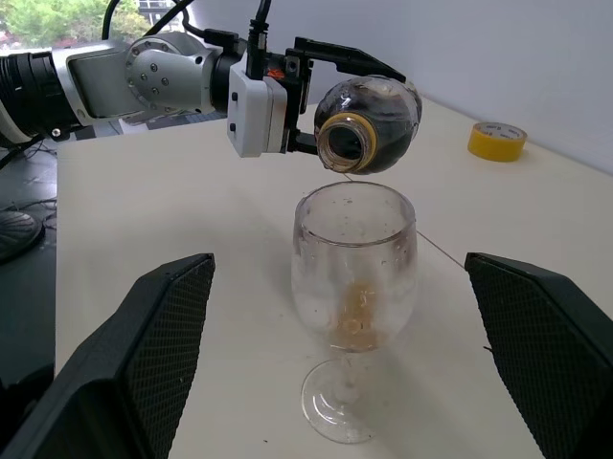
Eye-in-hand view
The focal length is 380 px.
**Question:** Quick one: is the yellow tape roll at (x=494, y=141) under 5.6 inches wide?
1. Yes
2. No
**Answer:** 1.

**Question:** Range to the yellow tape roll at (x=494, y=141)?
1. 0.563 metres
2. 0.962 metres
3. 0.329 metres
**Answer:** 1.

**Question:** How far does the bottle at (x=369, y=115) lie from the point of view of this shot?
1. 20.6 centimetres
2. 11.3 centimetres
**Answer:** 1.

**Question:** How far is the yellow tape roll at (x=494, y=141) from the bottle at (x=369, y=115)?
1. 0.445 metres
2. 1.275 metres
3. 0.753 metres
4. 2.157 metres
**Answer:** 1.

